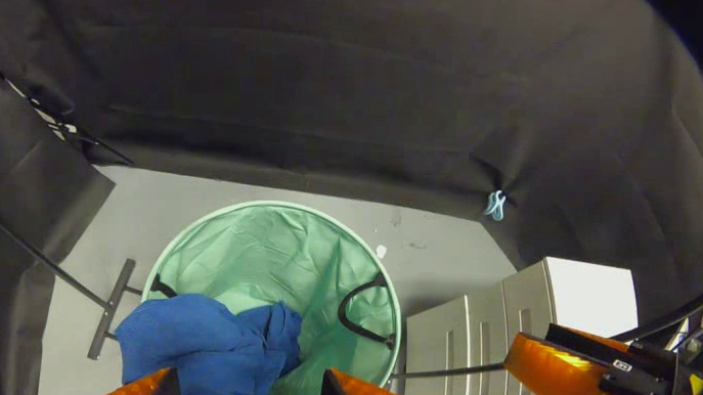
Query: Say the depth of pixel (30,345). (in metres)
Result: about 0.447 m
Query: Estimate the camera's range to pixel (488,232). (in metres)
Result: about 1.263 m
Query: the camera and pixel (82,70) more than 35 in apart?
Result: no
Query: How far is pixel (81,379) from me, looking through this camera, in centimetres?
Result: about 47.4 cm
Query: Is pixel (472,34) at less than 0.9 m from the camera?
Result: yes
